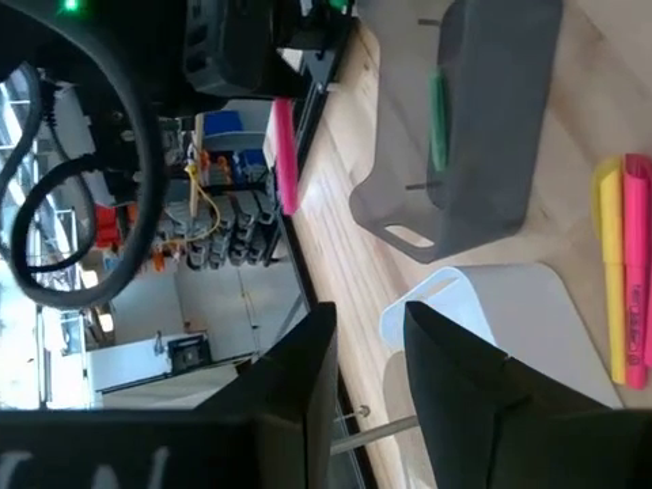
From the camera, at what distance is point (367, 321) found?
591mm

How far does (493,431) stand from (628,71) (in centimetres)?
26.6

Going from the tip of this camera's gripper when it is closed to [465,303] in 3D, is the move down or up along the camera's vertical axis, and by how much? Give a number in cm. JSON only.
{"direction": "down", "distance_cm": 3.2}

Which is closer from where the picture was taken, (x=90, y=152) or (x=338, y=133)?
(x=90, y=152)

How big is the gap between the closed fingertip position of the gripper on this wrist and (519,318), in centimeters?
19.4

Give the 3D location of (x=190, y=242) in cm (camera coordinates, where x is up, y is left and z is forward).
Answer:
(1.4, 100.4, 328.7)

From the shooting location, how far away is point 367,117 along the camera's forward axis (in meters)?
0.523

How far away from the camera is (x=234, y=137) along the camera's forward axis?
297.9 centimetres

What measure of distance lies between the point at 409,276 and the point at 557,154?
8.80 inches

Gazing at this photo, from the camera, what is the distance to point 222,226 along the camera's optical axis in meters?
3.197

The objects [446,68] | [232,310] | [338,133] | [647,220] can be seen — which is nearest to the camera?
[647,220]

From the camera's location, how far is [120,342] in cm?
395.8

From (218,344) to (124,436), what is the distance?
421.2 centimetres

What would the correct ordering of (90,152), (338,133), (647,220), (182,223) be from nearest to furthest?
(90,152), (647,220), (338,133), (182,223)

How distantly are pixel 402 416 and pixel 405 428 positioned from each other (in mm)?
32

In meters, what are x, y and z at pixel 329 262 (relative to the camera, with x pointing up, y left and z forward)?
(-0.029, -0.006, 0.688)

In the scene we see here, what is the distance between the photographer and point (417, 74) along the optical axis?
0.421 metres

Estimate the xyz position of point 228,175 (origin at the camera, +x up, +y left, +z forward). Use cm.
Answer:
(51.0, 72.3, 329.9)

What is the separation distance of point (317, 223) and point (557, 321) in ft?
1.553

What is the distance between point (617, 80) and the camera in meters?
0.250

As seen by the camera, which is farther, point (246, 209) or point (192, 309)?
point (192, 309)

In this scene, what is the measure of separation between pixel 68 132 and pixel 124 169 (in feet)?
0.098

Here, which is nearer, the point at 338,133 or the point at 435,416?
the point at 435,416

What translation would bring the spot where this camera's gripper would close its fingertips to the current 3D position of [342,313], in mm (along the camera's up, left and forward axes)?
(-84, -14, 557)

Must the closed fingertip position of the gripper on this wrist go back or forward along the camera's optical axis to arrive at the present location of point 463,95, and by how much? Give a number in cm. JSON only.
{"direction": "forward", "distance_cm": 16.1}

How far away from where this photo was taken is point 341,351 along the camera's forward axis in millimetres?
685

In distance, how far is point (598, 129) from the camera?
264 millimetres
